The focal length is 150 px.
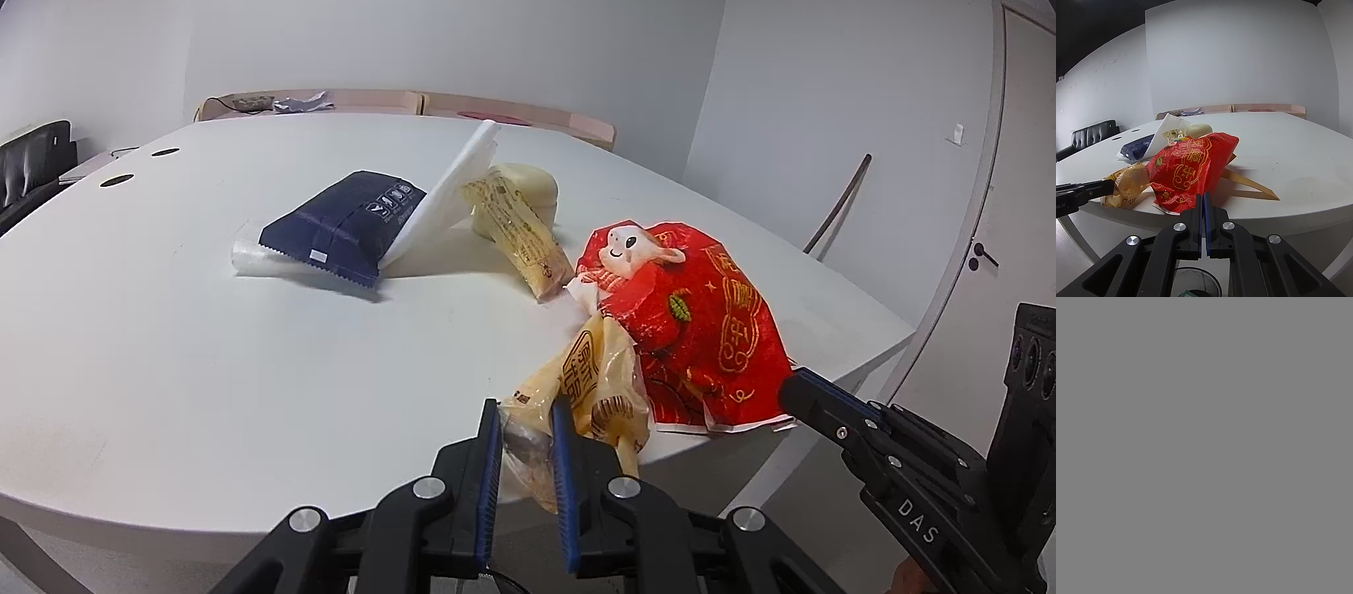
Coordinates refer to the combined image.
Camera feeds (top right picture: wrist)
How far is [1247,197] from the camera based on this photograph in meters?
0.160

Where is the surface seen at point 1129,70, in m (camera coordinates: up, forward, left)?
(1.350, 2.056, 1.242)

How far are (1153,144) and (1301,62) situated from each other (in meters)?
2.067

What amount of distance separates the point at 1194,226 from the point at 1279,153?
256 millimetres

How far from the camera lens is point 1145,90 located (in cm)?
212.6

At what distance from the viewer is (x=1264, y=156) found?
27.5 centimetres

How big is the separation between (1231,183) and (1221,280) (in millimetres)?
753

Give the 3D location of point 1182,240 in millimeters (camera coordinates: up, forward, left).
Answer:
(-50, 71, 12)

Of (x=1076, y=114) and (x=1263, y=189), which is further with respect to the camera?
(x=1076, y=114)

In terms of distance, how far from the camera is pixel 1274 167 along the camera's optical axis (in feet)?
0.741

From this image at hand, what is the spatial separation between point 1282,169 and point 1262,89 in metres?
1.703

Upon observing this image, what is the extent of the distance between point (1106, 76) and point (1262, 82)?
260.8 cm

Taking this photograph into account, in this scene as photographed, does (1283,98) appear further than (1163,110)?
No

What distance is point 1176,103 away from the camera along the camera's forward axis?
184.4 cm

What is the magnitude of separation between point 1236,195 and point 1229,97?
171.4cm

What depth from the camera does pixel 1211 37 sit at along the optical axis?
151.7 centimetres

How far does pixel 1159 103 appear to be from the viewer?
1.880m

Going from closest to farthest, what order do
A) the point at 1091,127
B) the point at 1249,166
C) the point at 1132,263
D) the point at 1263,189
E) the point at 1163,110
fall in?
the point at 1132,263
the point at 1263,189
the point at 1249,166
the point at 1163,110
the point at 1091,127

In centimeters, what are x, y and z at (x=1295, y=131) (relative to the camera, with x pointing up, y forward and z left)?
(6.5, 46.4, -32.3)

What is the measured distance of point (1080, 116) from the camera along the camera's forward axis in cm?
248.0

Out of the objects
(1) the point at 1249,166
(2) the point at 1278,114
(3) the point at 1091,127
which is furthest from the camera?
(3) the point at 1091,127

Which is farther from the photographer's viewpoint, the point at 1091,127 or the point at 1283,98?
the point at 1091,127

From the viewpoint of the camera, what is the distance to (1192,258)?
0.213 feet
